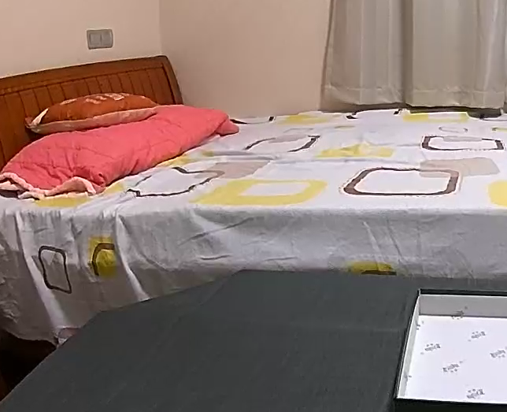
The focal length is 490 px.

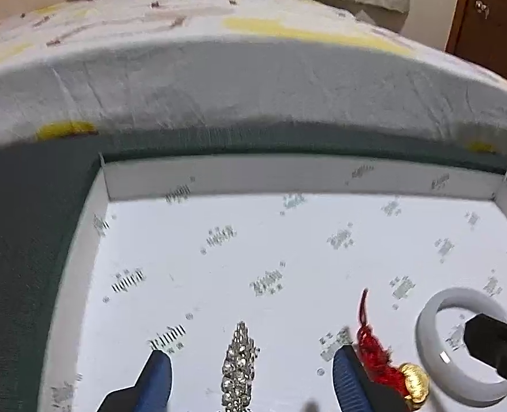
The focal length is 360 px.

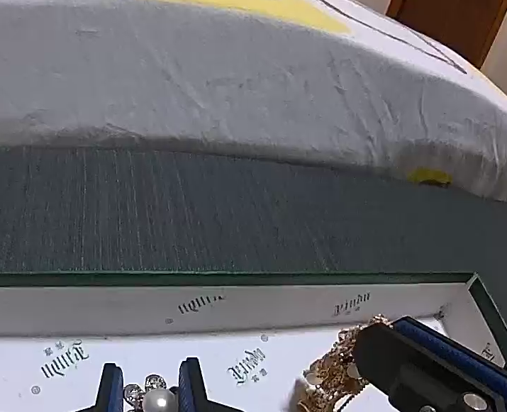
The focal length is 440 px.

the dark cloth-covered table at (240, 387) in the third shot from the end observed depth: 474 mm
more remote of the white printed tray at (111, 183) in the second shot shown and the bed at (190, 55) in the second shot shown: the bed
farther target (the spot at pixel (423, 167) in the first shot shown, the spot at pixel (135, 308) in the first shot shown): the spot at pixel (423, 167) in the first shot shown
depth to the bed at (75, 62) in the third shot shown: 266 mm
